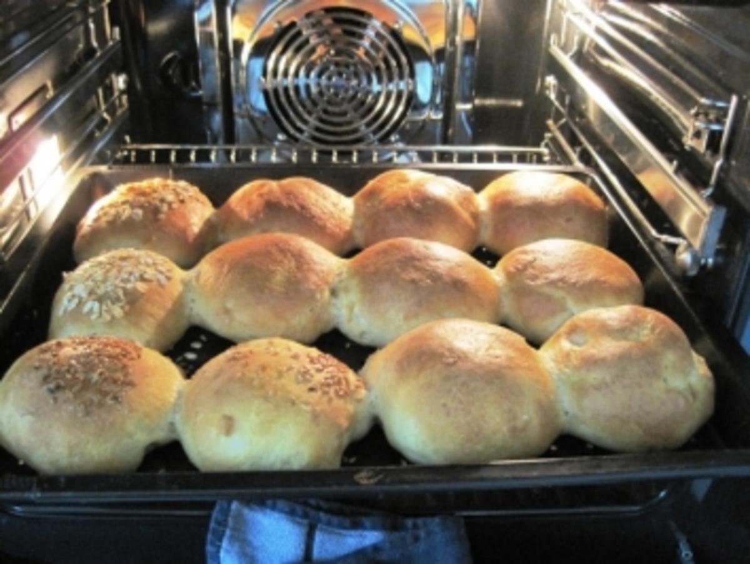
Question: Camera-to-baked roll cluster at (347, 217) range?
1) 38 in
2) 26 in
Answer: 1)

Question: Determine the length of the baked roll cluster at (347, 217).
1) 3 in
2) 7 in
3) 16 in
Answer: 3)

Question: What distance is there between the baked roll cluster at (347, 217) and the oven rack at (330, 154)?
1) 6 in
2) 12 in
3) 3 in
Answer: 1)

